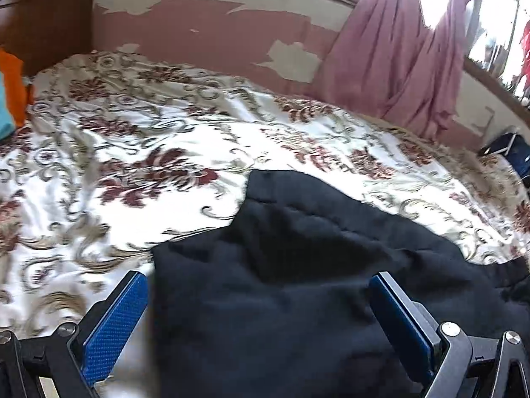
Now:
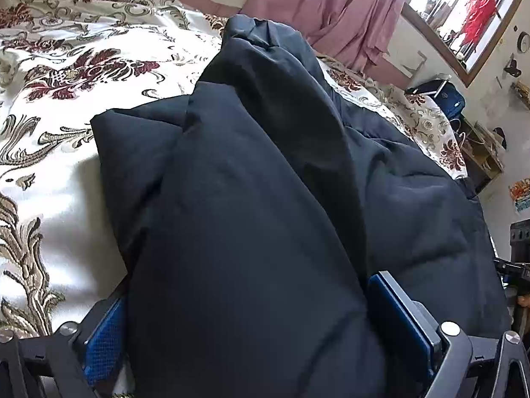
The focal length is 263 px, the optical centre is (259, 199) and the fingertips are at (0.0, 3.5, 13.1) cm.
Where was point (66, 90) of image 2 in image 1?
[135, 193]
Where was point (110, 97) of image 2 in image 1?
[173, 213]
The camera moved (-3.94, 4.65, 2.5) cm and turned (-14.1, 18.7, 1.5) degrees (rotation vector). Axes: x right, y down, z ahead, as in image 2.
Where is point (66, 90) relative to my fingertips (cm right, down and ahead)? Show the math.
Same point in image 1: (135, 193)
Lens distortion: too large to triangulate
Depth ≈ 20.2 cm
Right of the camera ≈ -20.2 cm
Down from the camera ≈ -11.5 cm
Offset = (right, down, depth) − fingertips = (-20.2, -11.5, 20.2) − (0.0, 3.5, 13.1) = (-20.2, -15.0, 7.1) cm
Between the fingers? no
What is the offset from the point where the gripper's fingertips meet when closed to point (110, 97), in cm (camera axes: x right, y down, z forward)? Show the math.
Same point in image 1: (173, 213)
Lens distortion: too large to triangulate
Depth ≈ 19.3 cm
Right of the camera ≈ -13.1 cm
Down from the camera ≈ -9.0 cm
Offset = (right, down, depth) − fingertips = (-13.1, -9.0, 19.3) − (0.0, 3.5, 13.1) = (-13.1, -12.5, 6.2) cm
Between the fingers? no
